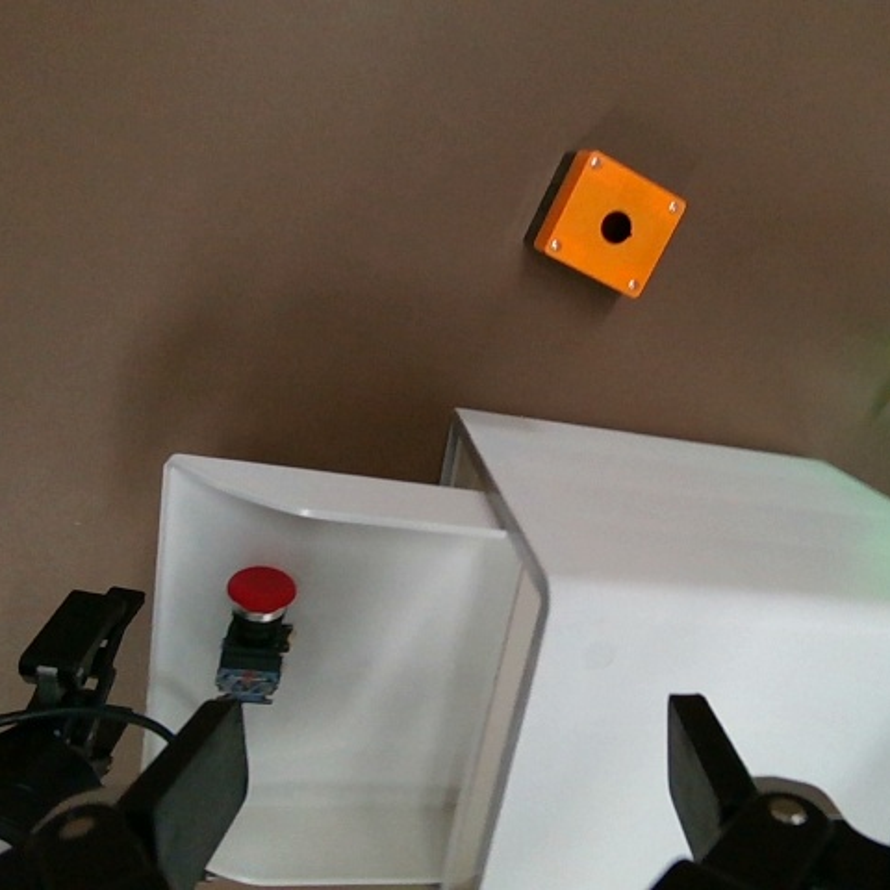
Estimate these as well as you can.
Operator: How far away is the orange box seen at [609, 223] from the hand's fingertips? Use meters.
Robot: 0.407
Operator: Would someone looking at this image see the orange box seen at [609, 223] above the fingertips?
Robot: yes
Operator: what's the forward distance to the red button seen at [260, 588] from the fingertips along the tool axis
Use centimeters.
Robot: 24.4
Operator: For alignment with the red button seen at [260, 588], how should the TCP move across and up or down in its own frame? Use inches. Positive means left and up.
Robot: (+5.0, -1.9)
